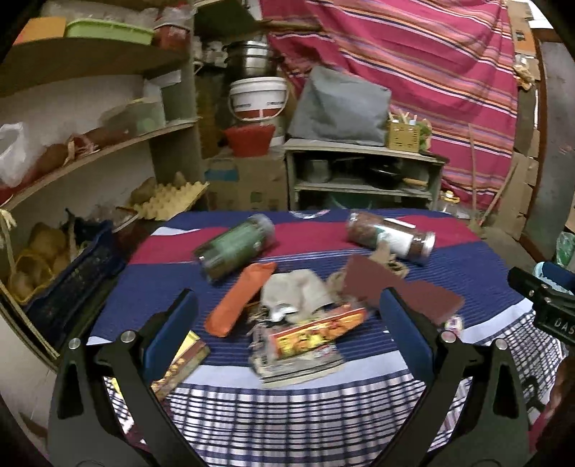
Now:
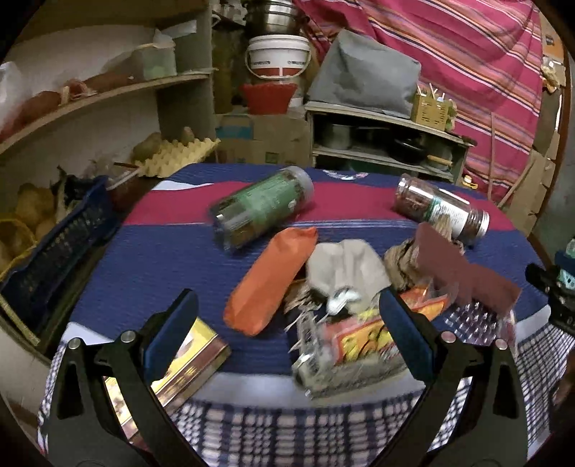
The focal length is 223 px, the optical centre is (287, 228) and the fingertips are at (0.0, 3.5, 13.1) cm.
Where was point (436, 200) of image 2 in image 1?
[380, 229]
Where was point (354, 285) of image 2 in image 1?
[290, 303]
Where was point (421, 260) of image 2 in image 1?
[346, 282]
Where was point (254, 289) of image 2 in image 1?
[227, 308]
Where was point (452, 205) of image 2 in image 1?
[397, 231]
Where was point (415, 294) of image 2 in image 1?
[342, 308]
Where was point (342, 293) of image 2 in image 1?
[282, 308]
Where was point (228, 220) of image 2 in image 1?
[207, 260]
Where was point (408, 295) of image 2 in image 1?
[338, 308]
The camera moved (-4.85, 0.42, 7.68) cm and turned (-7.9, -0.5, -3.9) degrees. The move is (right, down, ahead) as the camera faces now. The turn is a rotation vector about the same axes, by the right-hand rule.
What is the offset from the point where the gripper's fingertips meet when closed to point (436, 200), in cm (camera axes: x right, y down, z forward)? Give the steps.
Same point in image 1: (380, 229)
Lens distortion: too large to triangulate
Depth by eye ≈ 24.8 cm
Right of the camera ≈ 19.9 cm
Down from the camera ≈ -3.7 cm
From the fingertips = (right, down, depth) - fingertips = (19.9, -3.7, 24.8) - (0.0, 3.5, 13.1) = (19.9, -7.2, 11.7) cm
Between the fingers? no
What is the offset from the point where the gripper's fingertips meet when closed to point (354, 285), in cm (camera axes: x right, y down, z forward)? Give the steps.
Same point in image 1: (290, 303)
Lens distortion: small
With the camera's turn undone = (290, 303) rotated by (7.9, 0.5, 3.9) degrees = (288, 270)
Shift in x = 288 - 354 = -66 px
Pixels from centre = 288 - 287 = 1 px
Depth = (focal length * move right - pixels from centre * move ahead) / shift = (223 * (-4.85) - 1 * 7.68) / (-66) = (-1081.55 - 7.68) / (-66) = -1089.23 / (-66) = 16.5 cm
Right of the camera ≈ 5.2 cm
Down from the camera ≈ 4.5 cm
From the fingertips = (right, down, depth) - fingertips = (5.2, 4.5, 16.5) - (0.0, 3.5, 13.1) = (5.2, 1.0, 3.4) cm
Between the fingers? no
